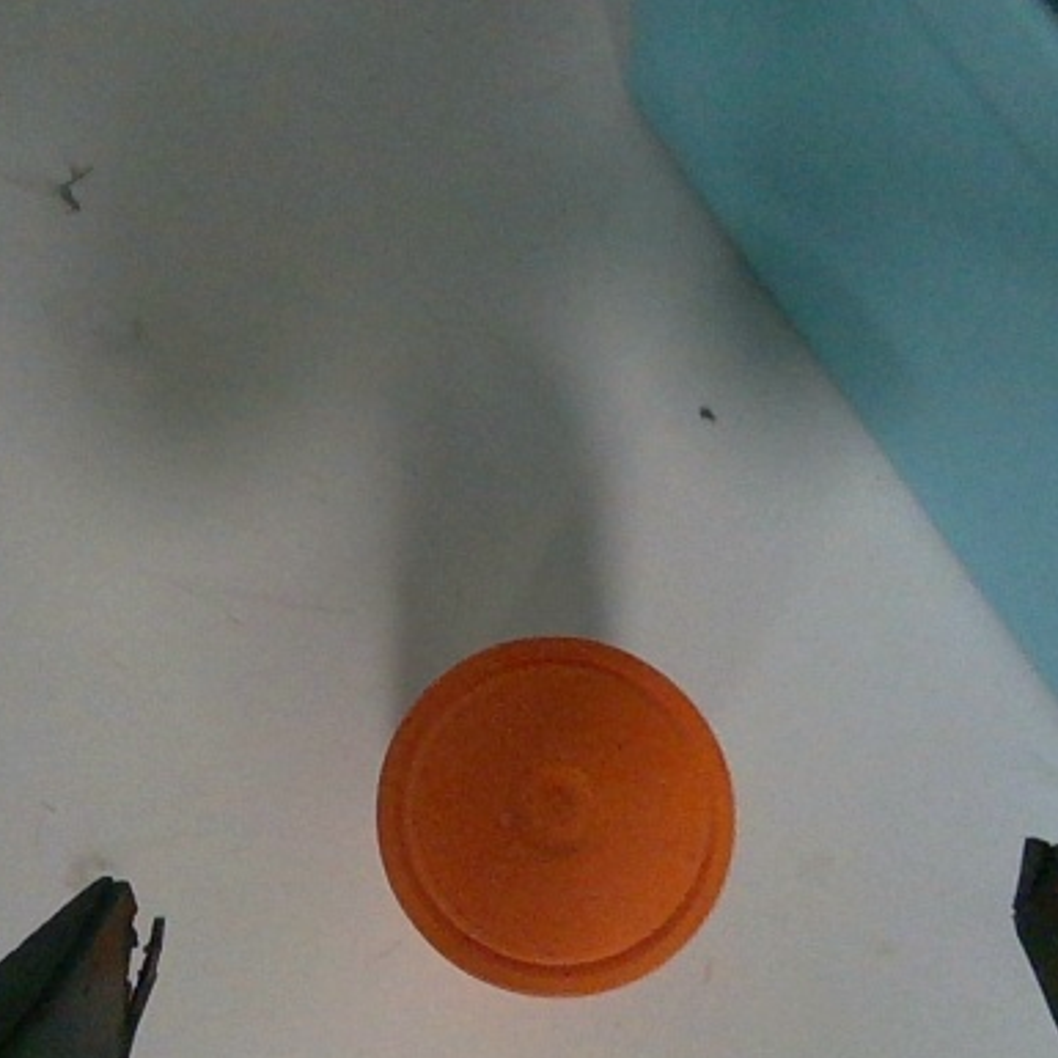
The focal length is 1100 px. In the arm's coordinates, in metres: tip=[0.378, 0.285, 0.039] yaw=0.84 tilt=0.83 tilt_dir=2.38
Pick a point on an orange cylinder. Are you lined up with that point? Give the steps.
Orange cylinder: pixel (556, 814)
Going straight down, the gripper lands at: (500, 911)
Gap right in the picture ≈ 0.007 m
Gap up in the picture ≈ 0.012 m
Picture right, in the arm's axes = (cos(yaw), sin(yaw)) = (cos(0.84), sin(0.84)) = (0.667, 0.745)
Picture up, in the arm's axes = (-sin(yaw), cos(yaw)) = (-0.745, 0.667)
Move = gap right × picture right + gap up × picture up = 0.007 × (0.667, 0.745) + 0.012 × (-0.745, 0.667) = (-0.004, 0.013) m
New position = tip + move = (0.378, 0.285) + (-0.004, 0.013) = (0.374, 0.298) m
Length of the move = √((-0.004)² + 0.013²) = 0.014 m
Lined up (within 0.02 m)? 0.014 < 0.02, so yes
